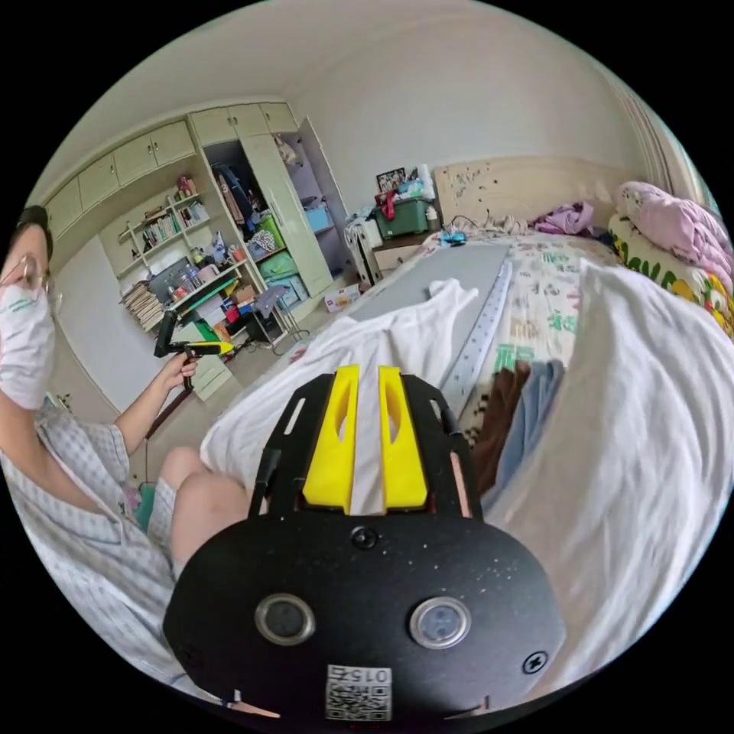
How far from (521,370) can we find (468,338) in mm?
263

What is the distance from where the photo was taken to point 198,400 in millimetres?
2354

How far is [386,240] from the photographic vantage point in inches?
92.80

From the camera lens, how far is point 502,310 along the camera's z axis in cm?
63.3

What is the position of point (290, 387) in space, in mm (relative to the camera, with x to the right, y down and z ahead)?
(-229, 42, 661)

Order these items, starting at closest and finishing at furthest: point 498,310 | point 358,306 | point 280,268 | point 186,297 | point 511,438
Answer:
point 511,438, point 498,310, point 358,306, point 186,297, point 280,268

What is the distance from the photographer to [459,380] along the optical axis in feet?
1.592

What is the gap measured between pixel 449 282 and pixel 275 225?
266.2 centimetres

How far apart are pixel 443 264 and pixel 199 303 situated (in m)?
2.542

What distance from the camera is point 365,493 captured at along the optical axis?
34.7 centimetres

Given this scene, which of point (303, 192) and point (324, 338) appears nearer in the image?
point (324, 338)

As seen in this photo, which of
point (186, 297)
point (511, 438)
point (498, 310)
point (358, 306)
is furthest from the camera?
point (186, 297)

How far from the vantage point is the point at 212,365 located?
7.464 feet

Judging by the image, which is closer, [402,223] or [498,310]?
[498,310]

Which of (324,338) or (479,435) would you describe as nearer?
(479,435)

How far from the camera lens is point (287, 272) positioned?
2.738 m

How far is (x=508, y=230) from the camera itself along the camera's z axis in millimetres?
1351

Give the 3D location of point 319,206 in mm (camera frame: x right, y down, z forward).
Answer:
(-689, -2588, 2758)

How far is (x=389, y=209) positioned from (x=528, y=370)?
247.3 centimetres

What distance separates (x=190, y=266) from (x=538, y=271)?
3151 millimetres

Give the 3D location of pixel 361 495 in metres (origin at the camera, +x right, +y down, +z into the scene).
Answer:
(-0.004, 0.213, 0.346)

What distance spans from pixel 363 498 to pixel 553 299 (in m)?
0.874

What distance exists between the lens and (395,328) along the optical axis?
2.315 feet
